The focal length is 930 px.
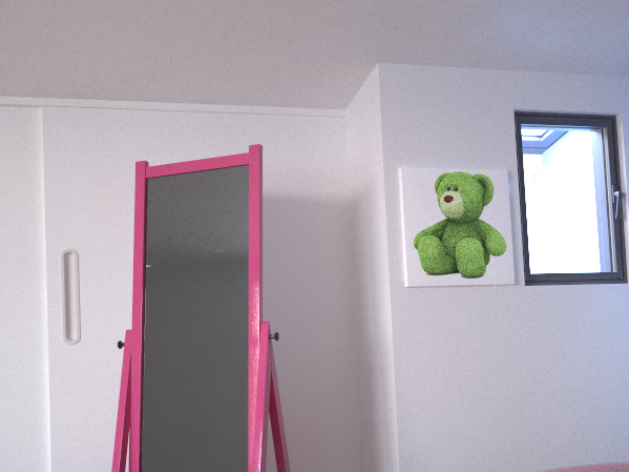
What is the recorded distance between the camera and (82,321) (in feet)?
11.1

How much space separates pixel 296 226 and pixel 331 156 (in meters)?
0.33

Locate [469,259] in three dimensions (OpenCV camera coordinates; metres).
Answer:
(0.58, 0.09, 3.49)

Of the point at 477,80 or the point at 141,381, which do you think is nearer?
the point at 141,381

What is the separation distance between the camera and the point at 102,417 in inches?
132

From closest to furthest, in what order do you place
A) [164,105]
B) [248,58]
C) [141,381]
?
[141,381], [248,58], [164,105]

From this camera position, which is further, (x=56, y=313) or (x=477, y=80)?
(x=477, y=80)

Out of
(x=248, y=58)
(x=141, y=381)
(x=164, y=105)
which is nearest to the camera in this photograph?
(x=141, y=381)

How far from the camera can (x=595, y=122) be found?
3.82 metres

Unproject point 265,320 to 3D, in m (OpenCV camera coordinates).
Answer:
(-0.19, 0.33, 3.60)

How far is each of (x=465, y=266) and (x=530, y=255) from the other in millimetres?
342

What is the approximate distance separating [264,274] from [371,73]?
87 cm

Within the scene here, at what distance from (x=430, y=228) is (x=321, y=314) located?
570 millimetres

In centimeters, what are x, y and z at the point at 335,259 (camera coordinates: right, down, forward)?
(8, 9, 373)

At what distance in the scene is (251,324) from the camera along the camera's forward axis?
3.00m

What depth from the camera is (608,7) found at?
3333mm

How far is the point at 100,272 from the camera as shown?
3.43 metres

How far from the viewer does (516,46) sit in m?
3.51

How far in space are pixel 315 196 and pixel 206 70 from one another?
681 mm

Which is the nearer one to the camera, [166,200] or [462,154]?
[166,200]

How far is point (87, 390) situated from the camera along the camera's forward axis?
11.0ft

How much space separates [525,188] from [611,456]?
1.10 metres

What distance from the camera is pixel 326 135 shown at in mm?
3789
